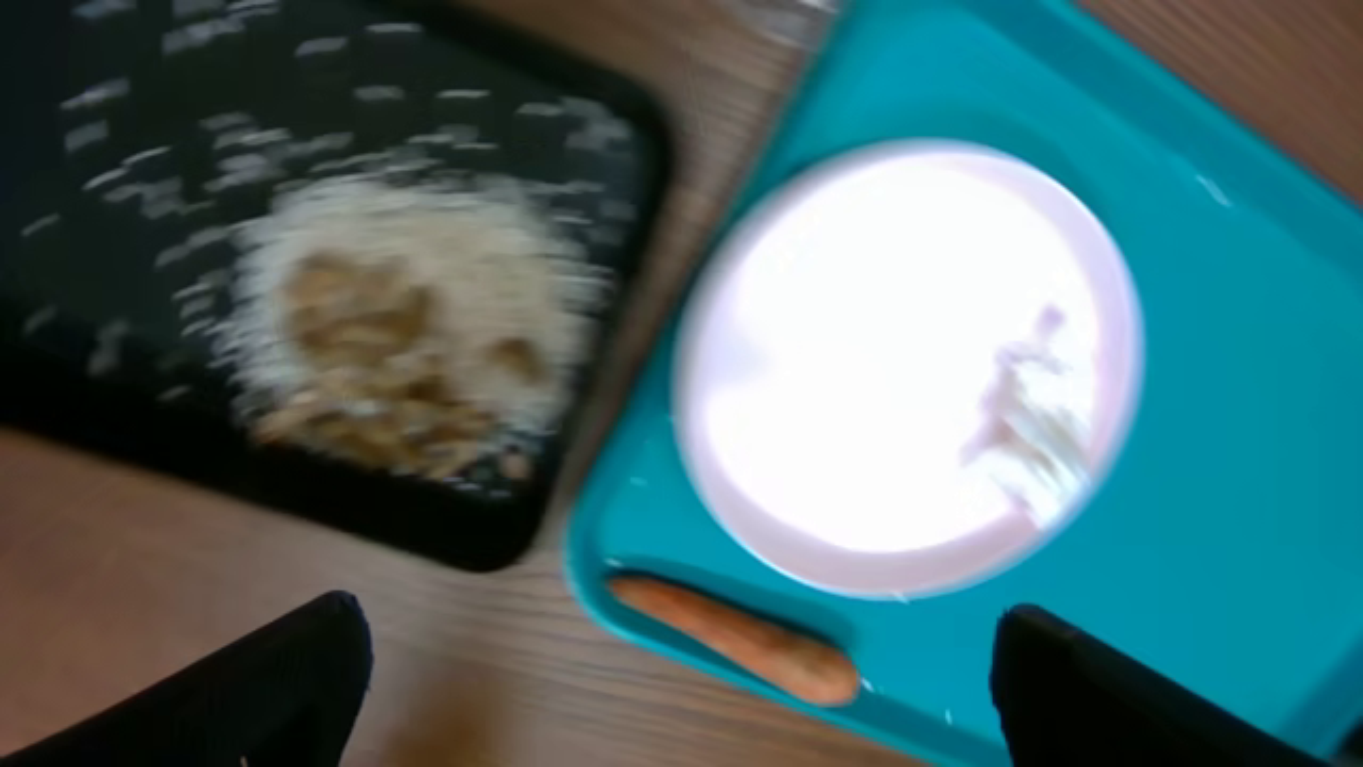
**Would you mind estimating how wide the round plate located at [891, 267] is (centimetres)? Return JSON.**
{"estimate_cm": 19.1}

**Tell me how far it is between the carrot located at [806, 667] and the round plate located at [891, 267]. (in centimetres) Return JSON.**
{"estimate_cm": 17.7}

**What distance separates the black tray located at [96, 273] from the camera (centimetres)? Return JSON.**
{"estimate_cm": 25.7}

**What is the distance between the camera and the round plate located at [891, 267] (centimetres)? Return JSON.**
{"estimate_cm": 27.4}

